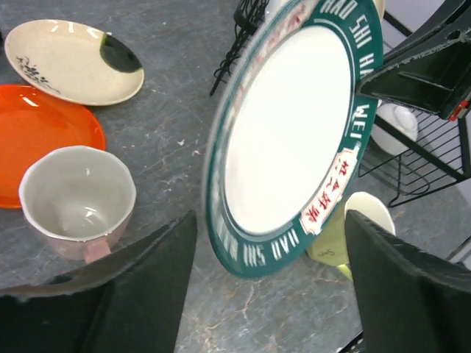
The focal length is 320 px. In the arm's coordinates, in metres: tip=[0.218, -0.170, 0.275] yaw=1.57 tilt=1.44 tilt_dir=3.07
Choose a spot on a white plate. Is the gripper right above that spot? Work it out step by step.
White plate: at (65, 56)
Where the gripper would land: (237, 245)
Offset right in the image ≈ -0.180 m
Offset up in the image ≈ 0.287 m
Image right, in the arm's axes = (cos(yaw), sin(yaw)) = (cos(1.57), sin(1.57)) = (0.001, 1.000)
Image up, in the arm's axes = (-sin(yaw), cos(yaw)) = (-1.000, 0.001)
Move = offset right × image right + offset up × image up = -0.180 × (0.001, 1.000) + 0.287 × (-1.000, 0.001) = (-0.287, -0.180) m
Goal = tip + move = (0.218, -0.170) + (-0.287, -0.180) = (-0.069, -0.350) m
Distance to move = √((-0.287)² + (-0.180)²) = 0.339 m
Lined up (within 0.02 m)? 0.339 ≥ 0.02, so no
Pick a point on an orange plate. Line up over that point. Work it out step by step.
Orange plate: at (17, 123)
Where the gripper would land: (237, 245)
Offset right in the image ≈ -0.194 m
Offset up in the image ≈ 0.174 m
Image right, in the arm's axes = (cos(yaw), sin(yaw)) = (cos(1.57), sin(1.57)) = (0.001, 1.000)
Image up, in the arm's axes = (-sin(yaw), cos(yaw)) = (-1.000, 0.001)
Move = offset right × image right + offset up × image up = -0.194 × (0.001, 1.000) + 0.174 × (-1.000, 0.001) = (-0.174, -0.194) m
Goal = tip + move = (0.218, -0.170) + (-0.174, -0.194) = (0.044, -0.364) m
Distance to move = √((-0.174)² + (-0.194)²) = 0.261 m
Lined up to begin with (within 0.02 m)? 0.261 ≥ 0.02, so no
